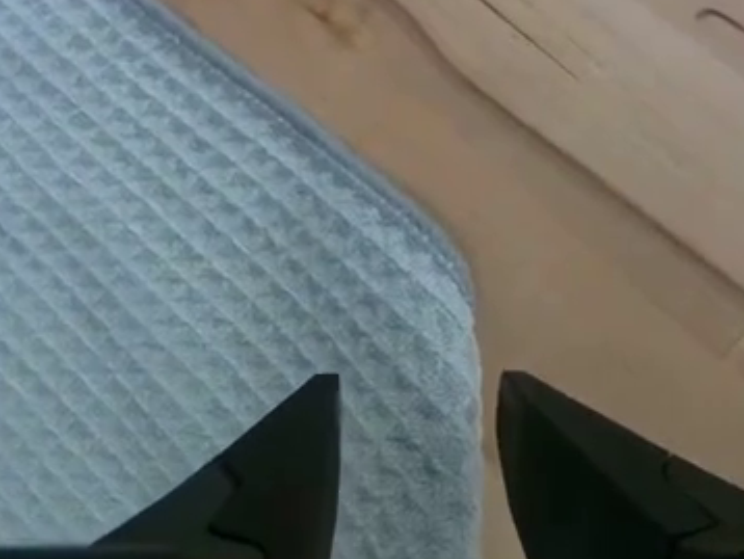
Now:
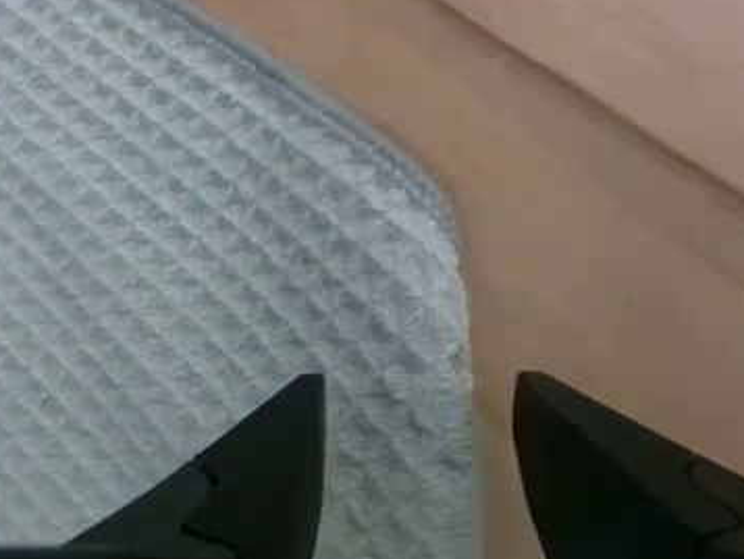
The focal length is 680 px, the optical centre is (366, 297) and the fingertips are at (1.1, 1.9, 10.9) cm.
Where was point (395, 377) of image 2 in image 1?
[414, 423]
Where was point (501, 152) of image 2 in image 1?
[518, 225]
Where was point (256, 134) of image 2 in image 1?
[290, 187]
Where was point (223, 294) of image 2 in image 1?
[253, 335]
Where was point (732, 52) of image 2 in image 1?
[722, 149]
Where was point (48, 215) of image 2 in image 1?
[83, 248]
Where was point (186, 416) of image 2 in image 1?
[212, 448]
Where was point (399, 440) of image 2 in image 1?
[415, 481]
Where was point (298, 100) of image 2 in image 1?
[331, 160]
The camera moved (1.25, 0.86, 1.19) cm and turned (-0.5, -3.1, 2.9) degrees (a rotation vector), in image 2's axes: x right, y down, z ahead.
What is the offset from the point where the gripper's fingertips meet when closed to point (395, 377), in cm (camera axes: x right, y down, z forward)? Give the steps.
Same point in image 1: (414, 423)
Lens distortion: small
Corrected for the turn = (414, 423) rotated by (0.5, 3.1, -2.9) degrees = (457, 414)
Shift in x = 457 - 395 = 62 px
Pixels from centre = 457 - 366 = 91 px
Depth = (focal length * move right - pixels from centre * move ahead) / shift = (680 * 1.25 - 91 * 1.19) / 62 = (850 - 108.29) / 62 = 741.71 / 62 = 12.0 cm
Right of the camera = (x - centre x) * depth / focal length = (395 - 366) * 12.0 / 680 = 0.5 cm
Down from the camera = (y - centre y) * depth / focal length = (377 - 297) * 12.0 / 680 = 1.4 cm
Offset = (right, down, depth) - fingertips = (0.5, 1.4, 12.0) - (1.1, 1.9, 10.9) = (-0.6, -0.5, 1.1) cm
Would the fingertips close on that exact spot? maybe
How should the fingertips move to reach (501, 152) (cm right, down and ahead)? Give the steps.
Same point in image 1: (518, 225)
Lens distortion: small
Corrected for the turn = (518, 225) rotated by (0.5, 3.1, -2.9) degrees = (553, 209)
Shift in y = 209 - 152 = 57 px
Pixels from centre = 209 - 297 = -88 px
Depth = (focal length * move down - pixels from centre * move ahead) / shift = (680 * 0.86 - (-88) * 1.19) / 57 = (584.8 - (-104.72)) / 57 = 689.52 / 57 = 12.1 cm
Right of the camera = (x - centre x) * depth / focal length = (501 - 366) * 12.1 / 680 = 2.4 cm
Down from the camera = (y - centre y) * depth / focal length = (152 - 297) * 12.1 / 680 = -2.6 cm
Offset = (right, down, depth) - fingertips = (2.4, -2.6, 12.1) - (1.1, 1.9, 10.9) = (1.3, -4.5, 1.2) cm
Would the fingertips close on that exact spot? no
